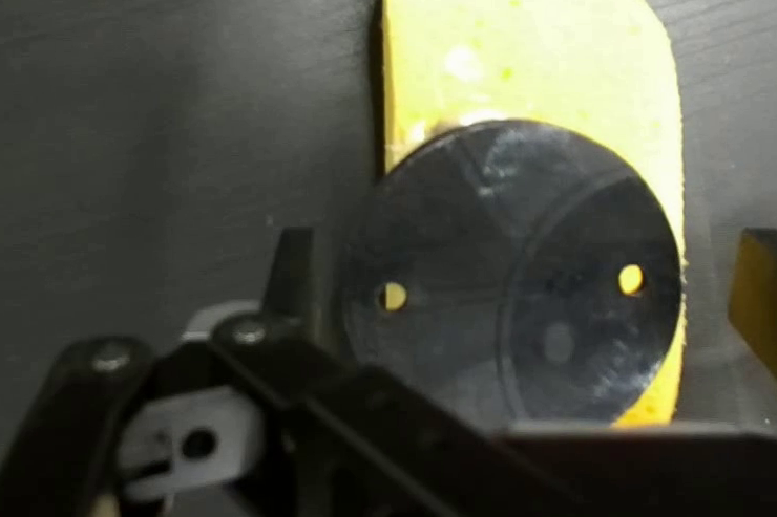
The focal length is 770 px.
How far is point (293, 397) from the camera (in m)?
0.10
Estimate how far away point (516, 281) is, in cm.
15.9
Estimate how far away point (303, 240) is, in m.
0.15
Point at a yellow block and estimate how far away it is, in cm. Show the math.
Position in the image: (525, 38)
Edges: (385, 103), (679, 103)
Size in the image = 679 - 385 = 294 px
Real size: about 7.5 cm
Depth = focal length * real size / size in the image = 770 * 7.5 / 294 = 19.6 cm
